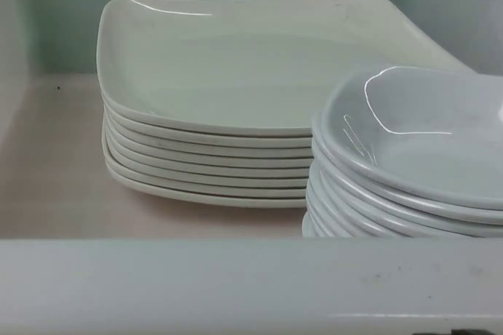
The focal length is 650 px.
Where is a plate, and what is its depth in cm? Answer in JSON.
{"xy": [219, 67], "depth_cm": 51.5}
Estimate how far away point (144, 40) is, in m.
0.52
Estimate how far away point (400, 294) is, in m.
0.14
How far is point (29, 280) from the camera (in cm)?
13.9
